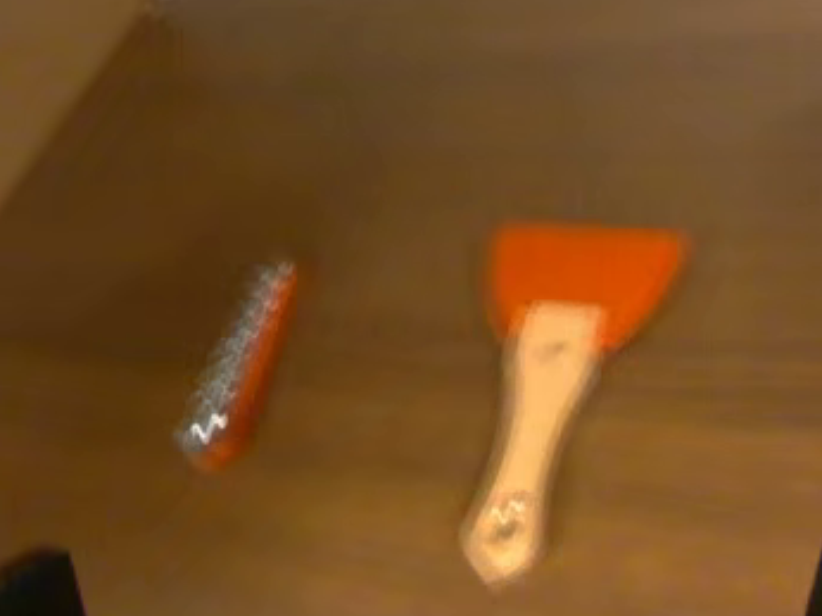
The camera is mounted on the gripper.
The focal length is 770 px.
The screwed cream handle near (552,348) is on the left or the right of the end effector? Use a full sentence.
Compared with the jaws, the screwed cream handle near (552,348) is off to the right.
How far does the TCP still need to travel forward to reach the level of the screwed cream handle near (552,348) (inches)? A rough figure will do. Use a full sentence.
The axial distance from the jaws to the screwed cream handle near (552,348) is 10 in.
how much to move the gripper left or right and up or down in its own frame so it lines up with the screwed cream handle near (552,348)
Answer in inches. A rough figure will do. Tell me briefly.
Move 2 in to the right and 4 in down.
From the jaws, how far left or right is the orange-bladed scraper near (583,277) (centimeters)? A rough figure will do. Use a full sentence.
To line the gripper up with the orange-bladed scraper near (583,277), it needs to move 7 cm to the right.
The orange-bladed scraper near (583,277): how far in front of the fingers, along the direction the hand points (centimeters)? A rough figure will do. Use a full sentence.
The forward offset of the orange-bladed scraper near (583,277) from the gripper's fingertips along the tool axis is 28 cm.
